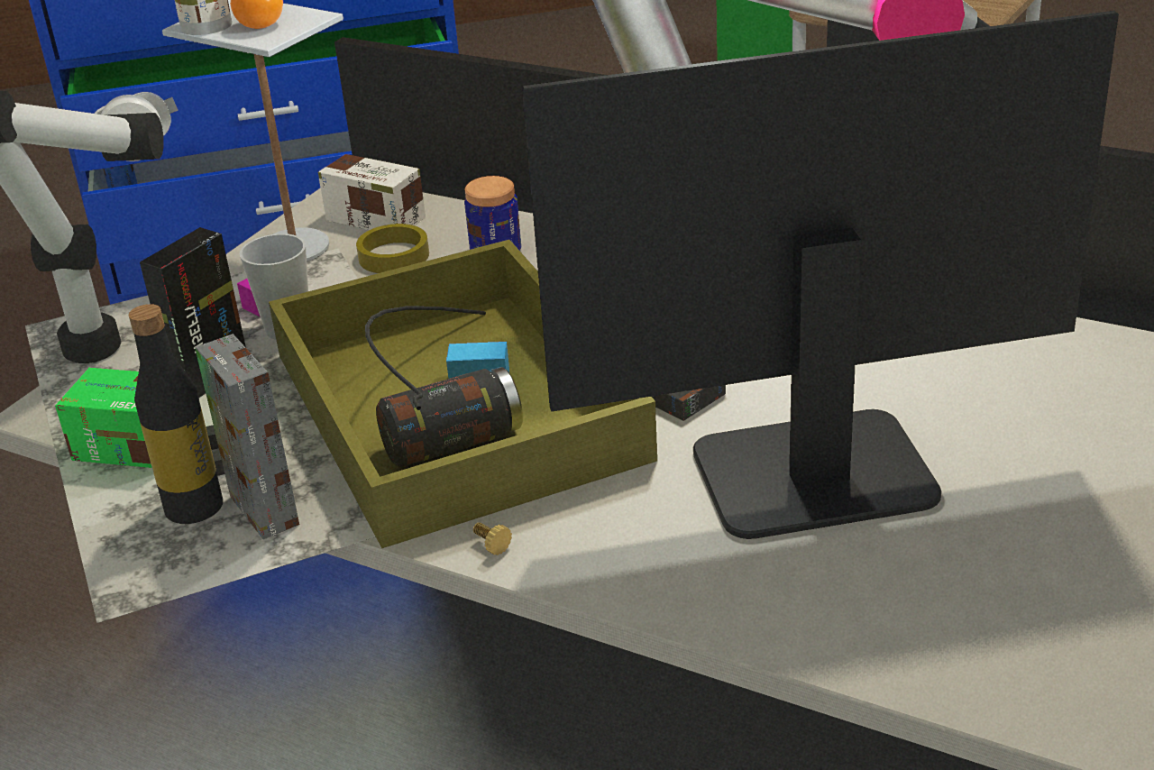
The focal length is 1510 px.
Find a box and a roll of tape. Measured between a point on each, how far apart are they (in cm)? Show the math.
Box: pixel (193, 296), depth ≈ 167.1 cm
Roll of tape: pixel (391, 237), depth ≈ 200.5 cm
Difference across the image ≈ 20.3 cm
Depth difference = 200.5 − 167.1 = 33.4 cm
Straight-line distance = √(difference across the image² + depth difference²) = √(20.3² + 33.4²) = 39.1 cm
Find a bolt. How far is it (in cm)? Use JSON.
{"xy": [494, 537], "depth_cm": 144.1}
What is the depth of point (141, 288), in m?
2.876
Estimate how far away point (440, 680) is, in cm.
221.0
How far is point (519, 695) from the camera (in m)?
2.174
